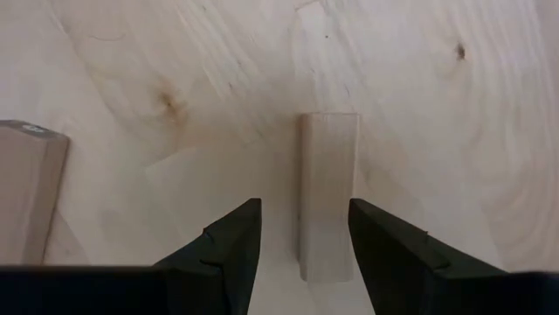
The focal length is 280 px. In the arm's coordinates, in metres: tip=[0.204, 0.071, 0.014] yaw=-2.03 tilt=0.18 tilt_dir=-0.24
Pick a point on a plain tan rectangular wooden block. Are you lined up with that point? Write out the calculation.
Plain tan rectangular wooden block: pixel (328, 129)
Going straight down, the gripper lands at: (306, 190)
Error right in the picture: about 0.010 m
Error up in the picture: about 0.027 m
Picture right, in the arm's axes = (cos(yaw), sin(yaw)) = (cos(-2.03), sin(-2.03)) = (-0.443, -0.896)
Picture up, in the arm's axes = (-sin(yaw), cos(yaw)) = (0.896, -0.443)
Move = error right * picture right + error up * picture up = 0.010 * (-0.443, -0.896) + 0.027 * (0.896, -0.443) = (0.020, -0.021) m
Target = tip + move = (0.204, 0.071) + (0.020, -0.021) = (0.224, 0.050) m
Distance to move = sqrt(0.020^2 + (-0.021)^2) = 0.029 m
Lined up (within 0.02 m)? 0.029 >= 0.02, so no
